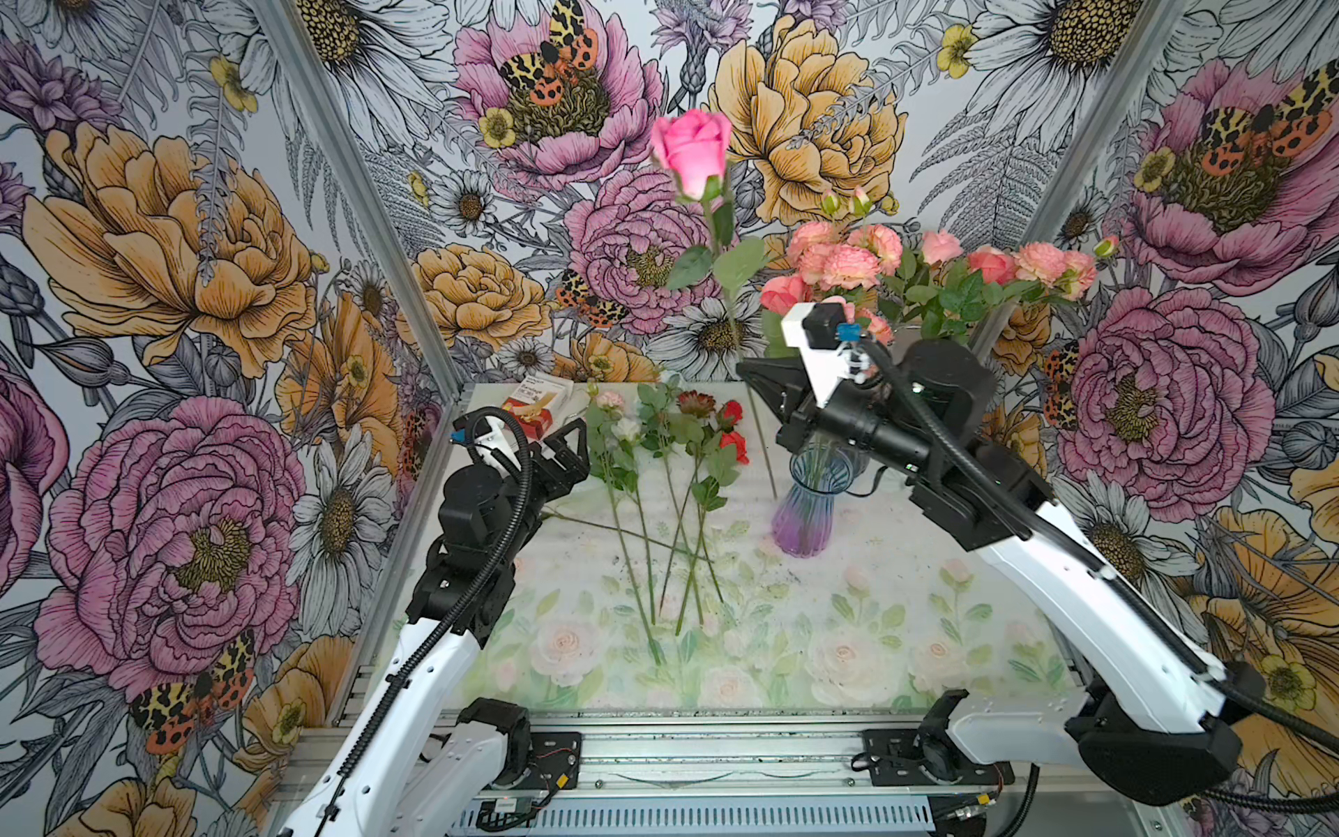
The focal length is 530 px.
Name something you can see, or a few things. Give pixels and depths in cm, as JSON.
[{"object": "pink purple glass vase", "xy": [803, 522], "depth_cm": 87.0}]
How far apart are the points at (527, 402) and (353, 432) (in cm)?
33.7
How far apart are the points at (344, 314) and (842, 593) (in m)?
0.965
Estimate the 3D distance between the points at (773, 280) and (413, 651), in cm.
62.9
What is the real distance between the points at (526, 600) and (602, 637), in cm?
15.0
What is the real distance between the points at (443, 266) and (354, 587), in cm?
61.4
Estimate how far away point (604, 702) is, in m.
0.808
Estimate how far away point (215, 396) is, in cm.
63.8
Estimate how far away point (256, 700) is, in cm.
69.9
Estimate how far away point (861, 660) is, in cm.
84.8
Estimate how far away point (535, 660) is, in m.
0.848
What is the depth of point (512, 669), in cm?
83.8
